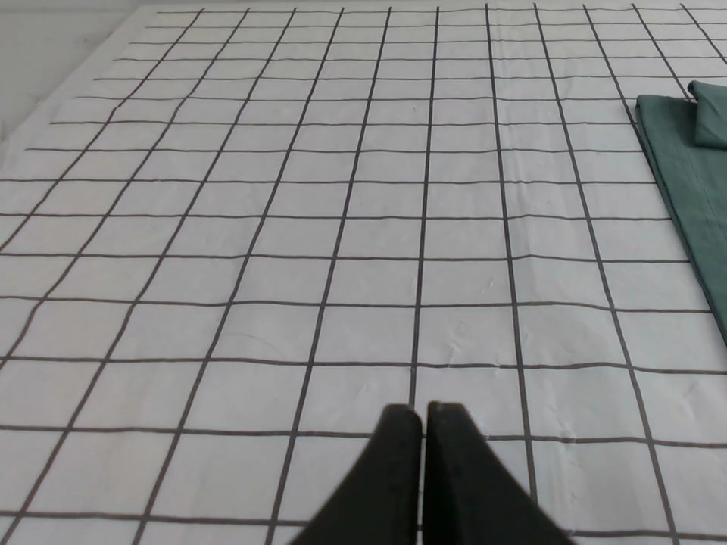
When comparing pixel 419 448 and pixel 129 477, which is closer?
pixel 419 448

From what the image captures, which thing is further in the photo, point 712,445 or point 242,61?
point 242,61

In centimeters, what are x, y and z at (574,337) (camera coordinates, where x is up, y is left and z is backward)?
(-3.0, -9.7, -30.9)

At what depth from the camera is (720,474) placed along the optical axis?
0.251 meters

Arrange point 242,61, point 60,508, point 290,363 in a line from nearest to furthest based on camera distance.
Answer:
point 60,508
point 290,363
point 242,61

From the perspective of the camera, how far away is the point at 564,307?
0.325 m

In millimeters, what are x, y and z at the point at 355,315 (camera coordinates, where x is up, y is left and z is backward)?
(-21, 4, -331)

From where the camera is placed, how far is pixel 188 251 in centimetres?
37.9

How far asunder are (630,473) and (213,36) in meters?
0.532

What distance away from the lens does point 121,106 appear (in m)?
0.528

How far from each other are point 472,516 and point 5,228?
39.7 centimetres

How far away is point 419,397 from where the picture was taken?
0.289 m

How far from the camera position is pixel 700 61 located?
20.84 inches

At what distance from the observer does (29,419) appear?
0.294 metres

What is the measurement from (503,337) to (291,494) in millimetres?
119

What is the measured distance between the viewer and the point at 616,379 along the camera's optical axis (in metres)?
0.289

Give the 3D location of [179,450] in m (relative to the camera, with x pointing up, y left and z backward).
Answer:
(-0.070, 0.072, -0.276)

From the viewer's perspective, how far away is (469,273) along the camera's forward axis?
0.350m

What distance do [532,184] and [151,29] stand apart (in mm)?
422

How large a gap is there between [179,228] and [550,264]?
207 mm

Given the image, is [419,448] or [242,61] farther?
[242,61]

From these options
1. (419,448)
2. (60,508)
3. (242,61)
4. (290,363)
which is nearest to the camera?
(419,448)

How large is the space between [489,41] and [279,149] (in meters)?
0.238
